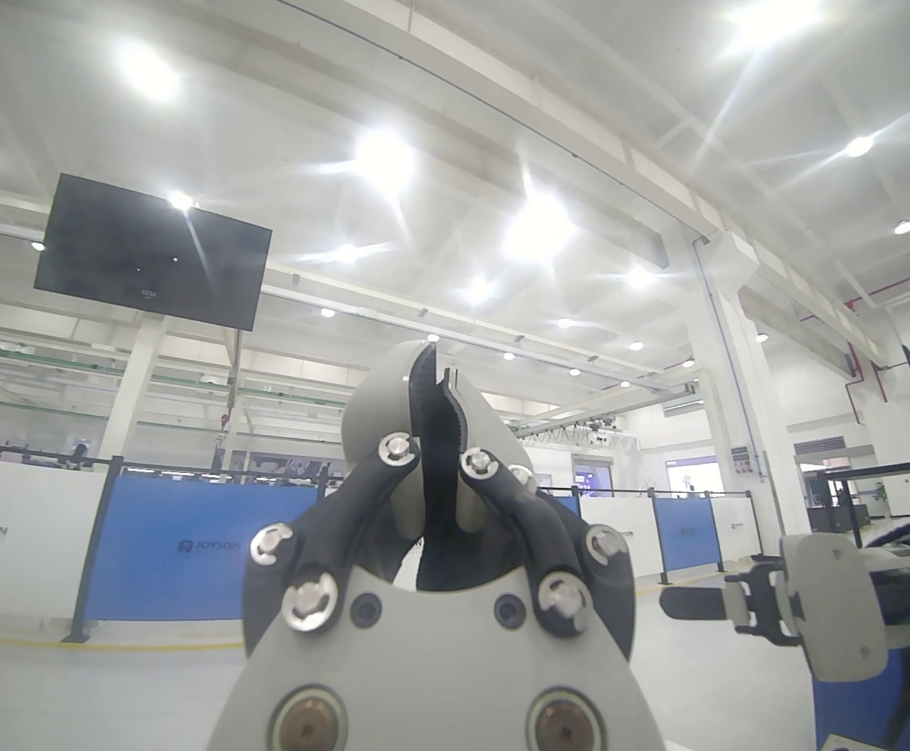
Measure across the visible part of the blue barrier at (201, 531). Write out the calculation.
Physical size ≈ 94.2 cm
Opposite edges: (196, 619), (205, 483)
Size in the image = √((205 − 196)² + (619 − 483)²) = 136 px
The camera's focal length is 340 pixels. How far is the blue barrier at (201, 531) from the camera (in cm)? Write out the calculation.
Distance from the camera = focal length × physical size ÷ size in the image = 340 × 94.2 ÷ 136 = 235.5 cm
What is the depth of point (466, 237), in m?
5.083
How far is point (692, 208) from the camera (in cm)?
474.3
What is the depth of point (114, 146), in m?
3.869
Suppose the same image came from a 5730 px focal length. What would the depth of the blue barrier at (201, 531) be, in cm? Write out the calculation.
Distance from the camera = focal length × physical size ÷ size in the image = 5730 × 94.2 ÷ 136 = 3968.9 cm
